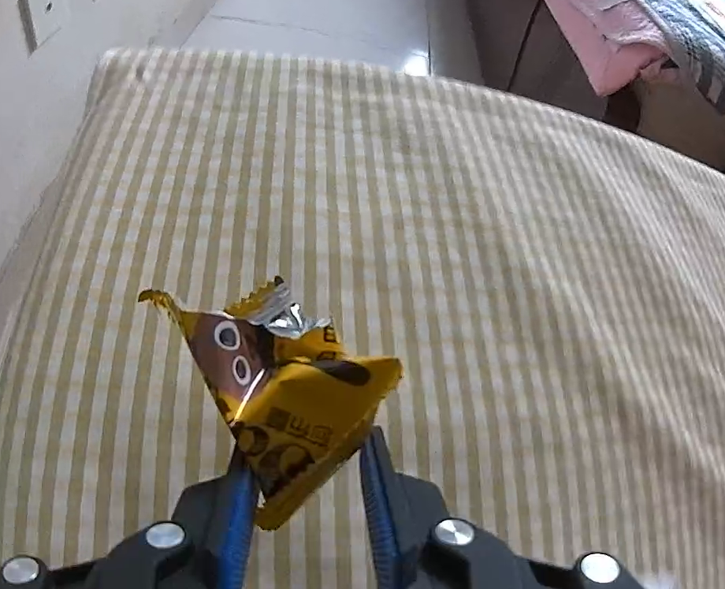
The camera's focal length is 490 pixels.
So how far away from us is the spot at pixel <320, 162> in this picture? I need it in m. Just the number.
0.228
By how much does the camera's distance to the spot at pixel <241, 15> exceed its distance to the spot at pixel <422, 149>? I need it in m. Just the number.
0.825
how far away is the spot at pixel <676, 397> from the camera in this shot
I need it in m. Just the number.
0.210
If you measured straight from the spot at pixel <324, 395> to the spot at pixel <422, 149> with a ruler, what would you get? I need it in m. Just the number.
0.186
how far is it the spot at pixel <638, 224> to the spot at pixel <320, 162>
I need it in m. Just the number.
0.196
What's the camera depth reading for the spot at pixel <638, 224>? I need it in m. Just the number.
0.264
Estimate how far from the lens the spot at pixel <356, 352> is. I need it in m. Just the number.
0.182
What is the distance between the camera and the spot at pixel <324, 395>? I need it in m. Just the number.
0.095
